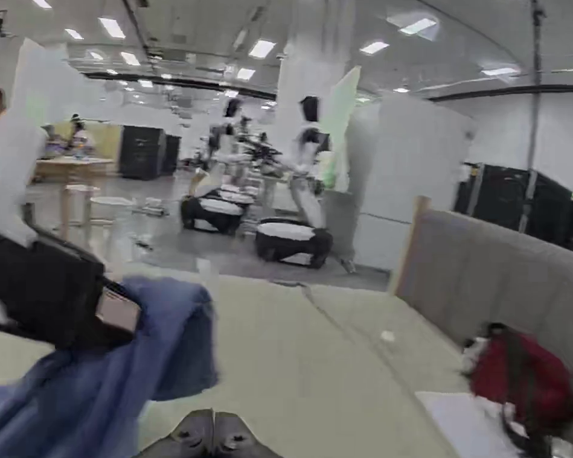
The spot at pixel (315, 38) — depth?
~5544 mm
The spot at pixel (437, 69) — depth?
~7485 mm
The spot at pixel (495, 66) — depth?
~6916 mm
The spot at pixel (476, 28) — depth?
~6086 mm
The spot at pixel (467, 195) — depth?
~4316 mm
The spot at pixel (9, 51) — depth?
~4531 mm
